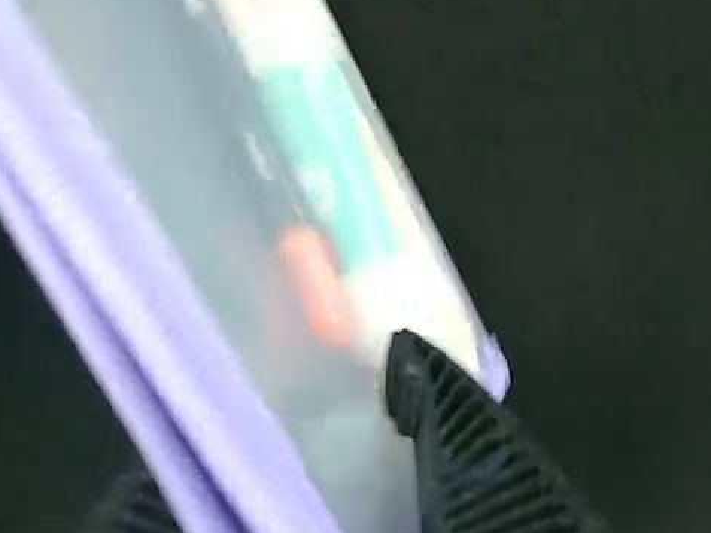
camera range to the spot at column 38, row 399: 8.3 in.
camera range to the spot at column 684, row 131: 8.5 in.
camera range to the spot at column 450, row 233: 8.5 in.
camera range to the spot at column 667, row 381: 9.3 in.
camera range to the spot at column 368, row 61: 7.8 in.
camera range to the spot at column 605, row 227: 8.7 in.
